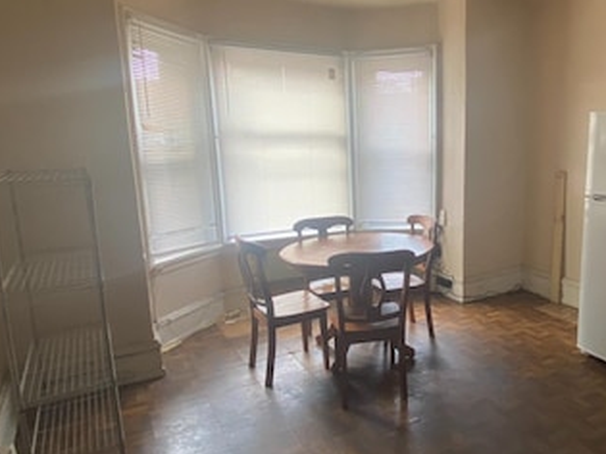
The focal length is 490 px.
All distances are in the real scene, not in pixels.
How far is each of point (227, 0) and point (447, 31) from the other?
5.70ft

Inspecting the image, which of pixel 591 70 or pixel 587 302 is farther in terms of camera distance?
pixel 591 70

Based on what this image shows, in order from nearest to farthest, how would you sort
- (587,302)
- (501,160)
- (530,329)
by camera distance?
(587,302) < (530,329) < (501,160)

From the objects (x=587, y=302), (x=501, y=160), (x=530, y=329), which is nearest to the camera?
(x=587, y=302)

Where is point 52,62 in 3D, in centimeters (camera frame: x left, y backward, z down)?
(118, -287, -83)

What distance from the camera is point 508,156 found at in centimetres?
392

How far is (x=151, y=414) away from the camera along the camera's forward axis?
2823 mm

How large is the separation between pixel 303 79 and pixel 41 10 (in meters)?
1.98

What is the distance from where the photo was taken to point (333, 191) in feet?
14.9

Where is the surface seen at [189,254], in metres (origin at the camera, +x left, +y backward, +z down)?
(0.76, -3.94, 0.21)

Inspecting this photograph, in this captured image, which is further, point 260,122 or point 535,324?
point 260,122

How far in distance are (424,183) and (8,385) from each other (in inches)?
122

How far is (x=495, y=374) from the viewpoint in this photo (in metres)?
2.75

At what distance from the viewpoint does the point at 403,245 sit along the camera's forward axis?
3.16 m

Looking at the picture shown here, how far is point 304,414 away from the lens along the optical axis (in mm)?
2621

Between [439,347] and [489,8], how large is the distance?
269 centimetres

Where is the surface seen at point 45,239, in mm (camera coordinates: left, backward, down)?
(1258, -2968, 66)

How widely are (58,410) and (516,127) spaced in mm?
3683

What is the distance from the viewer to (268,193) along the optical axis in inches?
172

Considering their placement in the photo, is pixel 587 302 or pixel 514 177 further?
pixel 514 177

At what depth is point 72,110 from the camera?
2925mm

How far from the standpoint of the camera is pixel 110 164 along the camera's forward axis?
300 cm

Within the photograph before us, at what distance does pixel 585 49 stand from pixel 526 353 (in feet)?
7.75
